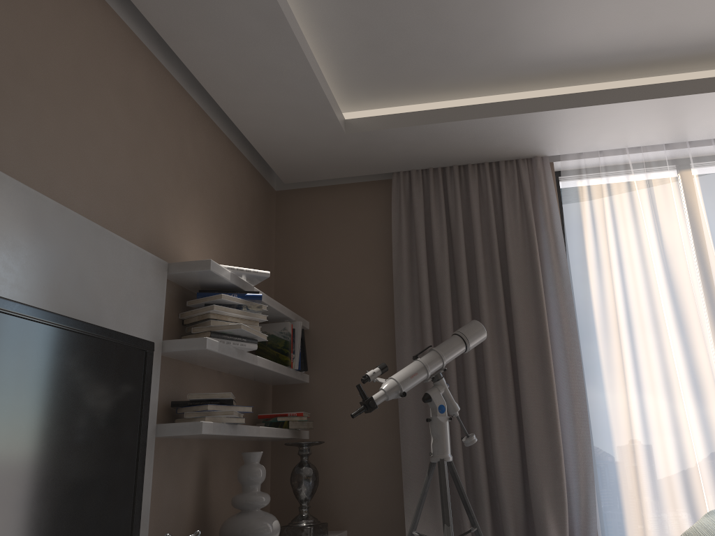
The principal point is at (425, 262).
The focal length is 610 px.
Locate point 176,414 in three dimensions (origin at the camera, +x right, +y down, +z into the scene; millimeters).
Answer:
(-1055, 646, 2604)

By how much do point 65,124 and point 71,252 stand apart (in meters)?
0.45

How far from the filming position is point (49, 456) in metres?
1.62

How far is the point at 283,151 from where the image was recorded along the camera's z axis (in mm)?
3582

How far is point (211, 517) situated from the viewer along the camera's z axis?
2824 mm

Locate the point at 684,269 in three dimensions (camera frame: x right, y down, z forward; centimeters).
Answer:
(148, 4, 351)

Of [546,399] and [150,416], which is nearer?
[150,416]

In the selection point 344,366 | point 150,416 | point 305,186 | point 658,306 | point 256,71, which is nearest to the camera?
point 150,416

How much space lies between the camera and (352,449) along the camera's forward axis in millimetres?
3553

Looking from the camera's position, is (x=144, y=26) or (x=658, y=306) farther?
(x=658, y=306)

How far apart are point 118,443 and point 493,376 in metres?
1.99

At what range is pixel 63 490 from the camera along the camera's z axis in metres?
1.65

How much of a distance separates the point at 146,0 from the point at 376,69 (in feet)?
3.78

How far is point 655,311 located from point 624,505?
1.06 meters

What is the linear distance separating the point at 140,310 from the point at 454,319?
181 cm

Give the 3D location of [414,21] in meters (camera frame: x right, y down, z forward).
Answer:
(-0.05, -1.11, 2.84)

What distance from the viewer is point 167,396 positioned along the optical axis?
8.35 feet

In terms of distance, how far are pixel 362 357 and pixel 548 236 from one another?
1326 mm

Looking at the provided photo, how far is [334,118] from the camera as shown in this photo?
3.27 meters

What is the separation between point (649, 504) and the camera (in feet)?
10.7

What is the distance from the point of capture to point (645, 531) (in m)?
3.22

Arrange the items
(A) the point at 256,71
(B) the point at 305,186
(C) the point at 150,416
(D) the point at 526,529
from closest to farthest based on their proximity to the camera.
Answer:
(C) the point at 150,416
(A) the point at 256,71
(D) the point at 526,529
(B) the point at 305,186

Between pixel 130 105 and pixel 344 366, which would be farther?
pixel 344 366
